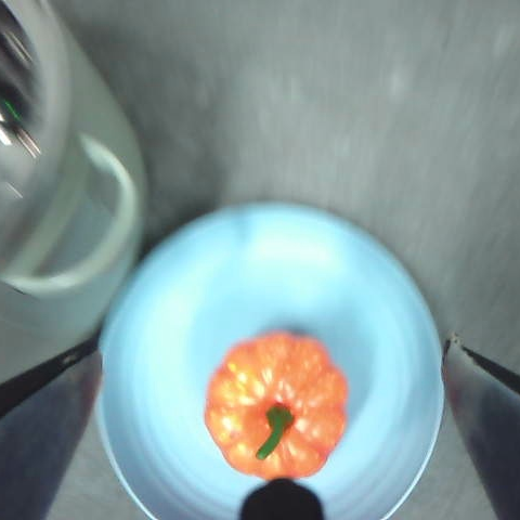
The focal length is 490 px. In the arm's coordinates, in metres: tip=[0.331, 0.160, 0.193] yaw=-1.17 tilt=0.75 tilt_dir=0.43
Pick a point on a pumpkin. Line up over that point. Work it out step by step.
Pumpkin: at (276, 417)
Where the gripper would land: (276, 398)
Gap right in the image ~ 0.000 m
Gap up in the image ~ -0.010 m
Image right, in the arm's axes = (cos(yaw), sin(yaw)) = (cos(-1.17), sin(-1.17)) = (0.390, -0.921)
Image up, in the arm's axes = (-sin(yaw), cos(yaw)) = (0.921, 0.390)
Move = gap right * image right + gap up * image up = 0.000 * (0.390, -0.921) + (-0.010) * (0.921, 0.390) = (-0.009, -0.004) m
New position = tip + move = (0.331, 0.160) + (-0.009, -0.004) = (0.322, 0.156) m
Length of the move = sqrt((-0.009)**2 + (-0.004)**2) = 0.010 m
Lined up already (within 0.02 m)? 0.010 < 0.02, so yes
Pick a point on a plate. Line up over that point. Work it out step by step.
Plate: at (265, 271)
Where the gripper would land: (276, 398)
Gap right in the image ~ -0.008 m
Gap up in the image ~ 0.085 m
Image right, in the arm's axes = (cos(yaw), sin(yaw)) = (cos(-1.17), sin(-1.17)) = (0.390, -0.921)
Image up, in the arm's axes = (-sin(yaw), cos(yaw)) = (0.921, 0.390)
Move = gap right * image right + gap up * image up = -0.008 * (0.390, -0.921) + 0.085 * (0.921, 0.390) = (0.075, 0.041) m
New position = tip + move = (0.331, 0.160) + (0.075, 0.041) = (0.406, 0.201) m
Length of the move = sqrt(0.075**2 + 0.041**2) = 0.085 m
Lined up already (within 0.02 m)? 0.085 >= 0.02, so no
